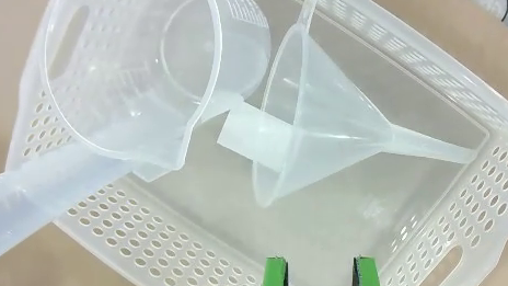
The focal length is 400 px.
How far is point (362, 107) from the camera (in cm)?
25.9
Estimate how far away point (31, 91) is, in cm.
20.3
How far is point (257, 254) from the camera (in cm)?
30.1
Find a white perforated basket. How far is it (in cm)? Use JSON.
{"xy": [186, 235], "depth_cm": 29.2}
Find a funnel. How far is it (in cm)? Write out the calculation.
Position in the image: (315, 125)
Edge pixels: (264, 206), (369, 100)
Size in the image = sqrt((369 - 264)^2 + (206 - 100)^2) = 149 px
Actual size ≈ 10.7 cm
Depth = focal length * actual size / size in the image = 400 * 10.7 / 149 = 28.7 cm
